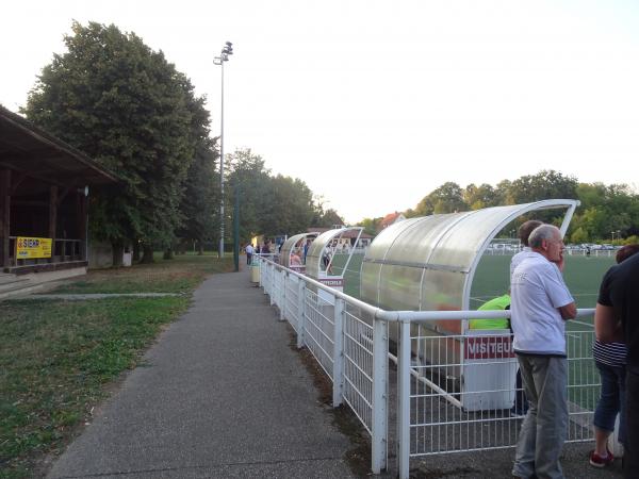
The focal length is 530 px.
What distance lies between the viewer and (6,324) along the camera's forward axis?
10258 mm

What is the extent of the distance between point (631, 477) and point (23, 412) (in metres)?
5.04

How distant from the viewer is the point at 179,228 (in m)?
36.1

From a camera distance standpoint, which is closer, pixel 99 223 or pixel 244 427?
pixel 244 427

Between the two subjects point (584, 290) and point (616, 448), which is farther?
point (584, 290)

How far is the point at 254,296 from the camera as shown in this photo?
16.1 meters

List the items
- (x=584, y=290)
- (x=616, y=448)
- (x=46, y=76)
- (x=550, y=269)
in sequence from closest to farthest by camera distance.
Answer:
1. (x=550, y=269)
2. (x=616, y=448)
3. (x=584, y=290)
4. (x=46, y=76)

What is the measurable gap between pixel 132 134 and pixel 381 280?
848 inches

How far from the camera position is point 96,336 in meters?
8.94

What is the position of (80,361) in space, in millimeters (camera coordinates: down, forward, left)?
(1650, 7227, 3235)

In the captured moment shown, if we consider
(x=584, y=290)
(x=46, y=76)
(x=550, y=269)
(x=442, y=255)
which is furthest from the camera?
(x=46, y=76)

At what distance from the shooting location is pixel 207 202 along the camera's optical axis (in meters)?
34.8

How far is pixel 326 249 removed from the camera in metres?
17.2

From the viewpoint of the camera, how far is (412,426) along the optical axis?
3760 millimetres

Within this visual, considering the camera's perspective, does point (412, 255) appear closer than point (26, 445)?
No

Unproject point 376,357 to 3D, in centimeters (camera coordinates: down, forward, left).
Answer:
(85, 388, -41)

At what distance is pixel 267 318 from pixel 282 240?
128 ft

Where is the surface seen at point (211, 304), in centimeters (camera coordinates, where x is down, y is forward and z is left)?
(171, 1398, 283)

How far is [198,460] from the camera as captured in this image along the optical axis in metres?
4.04

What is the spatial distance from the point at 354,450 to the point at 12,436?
2855mm

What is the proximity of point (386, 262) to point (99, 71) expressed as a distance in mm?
22230

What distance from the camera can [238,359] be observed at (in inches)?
296

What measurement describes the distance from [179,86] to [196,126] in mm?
8821
